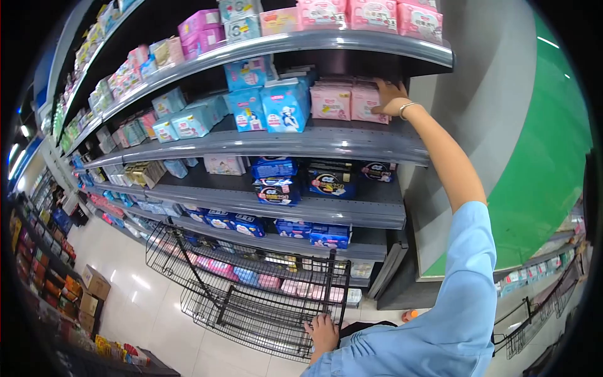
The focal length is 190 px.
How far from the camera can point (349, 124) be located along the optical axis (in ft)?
1.554

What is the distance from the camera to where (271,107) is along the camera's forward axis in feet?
1.306

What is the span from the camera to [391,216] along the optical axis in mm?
549

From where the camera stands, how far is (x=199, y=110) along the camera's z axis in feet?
1.542

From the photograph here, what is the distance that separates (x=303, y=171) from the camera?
23.97 inches

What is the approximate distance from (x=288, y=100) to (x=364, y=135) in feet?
0.632

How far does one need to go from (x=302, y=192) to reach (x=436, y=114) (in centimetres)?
60.1

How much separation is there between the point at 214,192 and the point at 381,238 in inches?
28.25

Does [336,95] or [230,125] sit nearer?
[336,95]

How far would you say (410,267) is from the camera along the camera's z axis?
2.776 feet

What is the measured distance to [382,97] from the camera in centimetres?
38.2

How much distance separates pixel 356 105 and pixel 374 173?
0.278 meters

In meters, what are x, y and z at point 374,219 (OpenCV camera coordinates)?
(0.226, 0.076, 0.589)

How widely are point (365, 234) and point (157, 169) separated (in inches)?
42.89

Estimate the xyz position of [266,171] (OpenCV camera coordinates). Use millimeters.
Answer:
(-109, -71, 550)

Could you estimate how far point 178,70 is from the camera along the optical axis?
316 mm

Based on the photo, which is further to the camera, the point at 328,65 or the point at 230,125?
the point at 328,65

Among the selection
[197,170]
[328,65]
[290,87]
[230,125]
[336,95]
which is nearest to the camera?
[290,87]

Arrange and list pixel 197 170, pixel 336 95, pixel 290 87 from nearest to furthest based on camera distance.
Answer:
pixel 290 87
pixel 336 95
pixel 197 170

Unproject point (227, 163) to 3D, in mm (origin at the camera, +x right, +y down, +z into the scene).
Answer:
(-305, -128, 719)

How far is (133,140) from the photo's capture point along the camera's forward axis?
2.004 feet

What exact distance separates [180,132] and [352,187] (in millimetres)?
582
